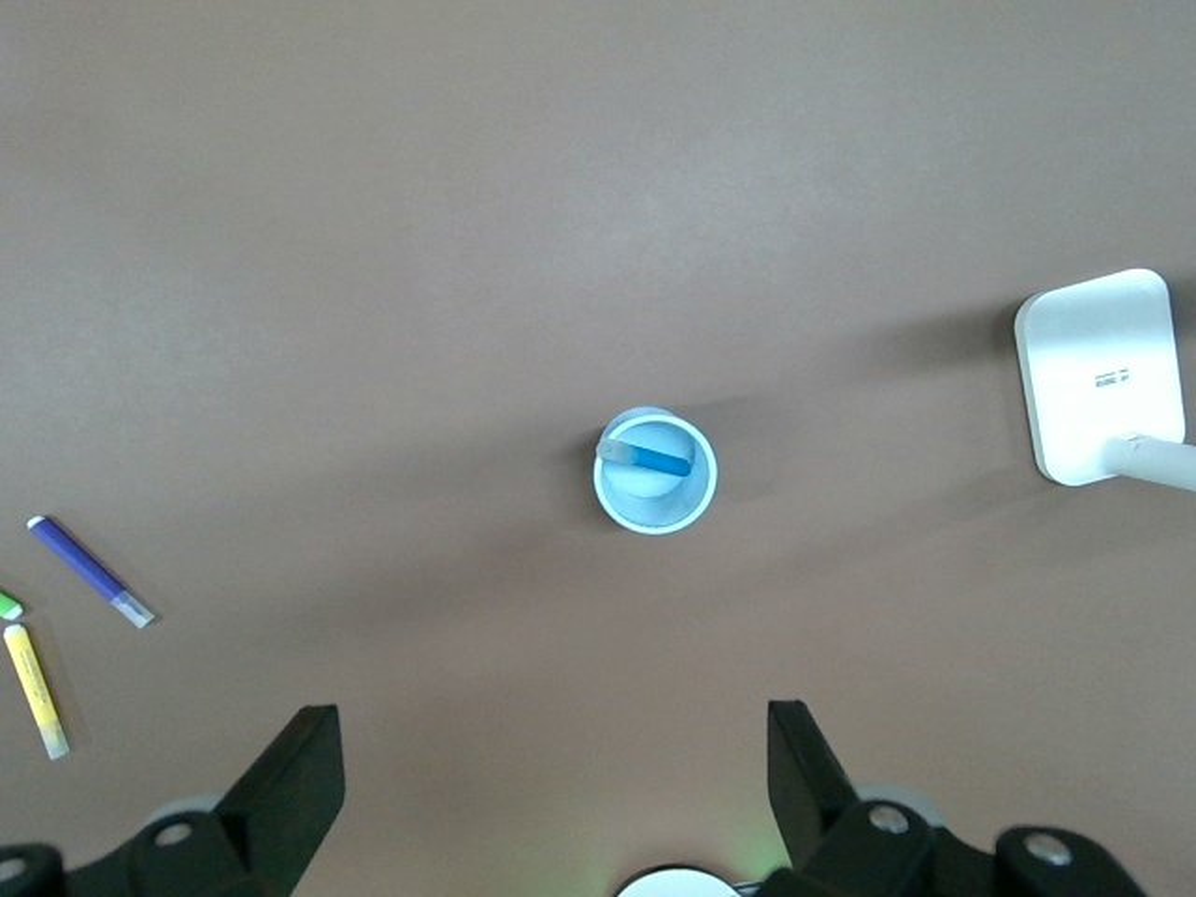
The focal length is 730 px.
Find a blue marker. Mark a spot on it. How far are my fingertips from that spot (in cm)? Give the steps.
Where the fingertips would meet: at (554, 714), depth ≈ 16.4 cm
Blue marker: at (43, 527), depth ≈ 62.8 cm
Ahead = object depth − fingertip depth = 62.8 − 16.4 = 46.4 cm
Right of the fingertips ≈ -47.9 cm
Down from the fingertips ≈ 0.7 cm
Total distance = √(ahead² + right² + down²) = √(46.4² + (-47.9)² + 0.7²) = 66.7 cm
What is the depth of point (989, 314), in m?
0.602
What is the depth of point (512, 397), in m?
0.616
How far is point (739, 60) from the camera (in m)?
0.564
